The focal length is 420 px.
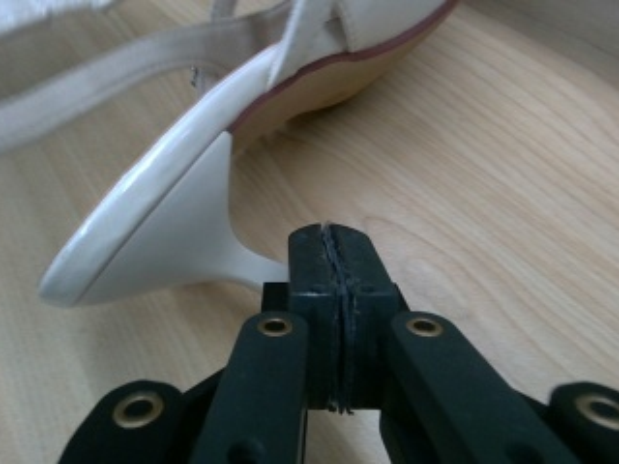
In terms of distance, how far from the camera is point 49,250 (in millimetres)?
143

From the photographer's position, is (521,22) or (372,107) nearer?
(372,107)

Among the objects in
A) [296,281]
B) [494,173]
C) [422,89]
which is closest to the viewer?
[296,281]

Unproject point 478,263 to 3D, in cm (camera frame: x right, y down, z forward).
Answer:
(5.3, 1.0, 13.4)

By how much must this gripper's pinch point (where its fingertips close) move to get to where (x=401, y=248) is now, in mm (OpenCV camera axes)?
(26, -1, 26)

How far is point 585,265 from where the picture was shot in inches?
5.21

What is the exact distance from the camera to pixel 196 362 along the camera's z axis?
122 millimetres

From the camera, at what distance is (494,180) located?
0.15m

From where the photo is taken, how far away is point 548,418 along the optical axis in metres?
0.06

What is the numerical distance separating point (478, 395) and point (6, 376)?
0.13m

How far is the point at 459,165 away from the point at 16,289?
0.16 m

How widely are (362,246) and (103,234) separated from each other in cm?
5.3

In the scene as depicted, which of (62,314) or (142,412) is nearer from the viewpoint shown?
(142,412)

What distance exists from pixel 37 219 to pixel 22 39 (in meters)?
0.12

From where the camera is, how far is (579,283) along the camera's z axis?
0.13 meters

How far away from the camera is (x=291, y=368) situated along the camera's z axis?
0.197 ft

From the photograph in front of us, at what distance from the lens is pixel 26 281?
0.14 m

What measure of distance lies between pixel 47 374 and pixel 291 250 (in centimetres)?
8.8

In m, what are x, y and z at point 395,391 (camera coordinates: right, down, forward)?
(0.014, 0.027, 0.072)

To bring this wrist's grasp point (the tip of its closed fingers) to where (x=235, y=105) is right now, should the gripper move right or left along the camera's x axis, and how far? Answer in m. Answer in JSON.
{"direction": "left", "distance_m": 0.021}

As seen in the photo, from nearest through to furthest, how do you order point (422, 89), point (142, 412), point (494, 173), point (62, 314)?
point (142, 412) → point (62, 314) → point (494, 173) → point (422, 89)

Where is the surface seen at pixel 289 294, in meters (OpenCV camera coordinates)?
(-0.004, 0.012, 0.079)

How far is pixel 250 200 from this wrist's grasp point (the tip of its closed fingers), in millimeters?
48

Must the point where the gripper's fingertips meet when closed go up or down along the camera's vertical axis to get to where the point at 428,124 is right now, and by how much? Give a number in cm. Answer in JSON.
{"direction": "up", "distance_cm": 4.8}

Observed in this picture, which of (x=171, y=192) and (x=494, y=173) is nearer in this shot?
(x=171, y=192)

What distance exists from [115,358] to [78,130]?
3.97 inches

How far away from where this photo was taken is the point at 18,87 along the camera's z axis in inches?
7.30
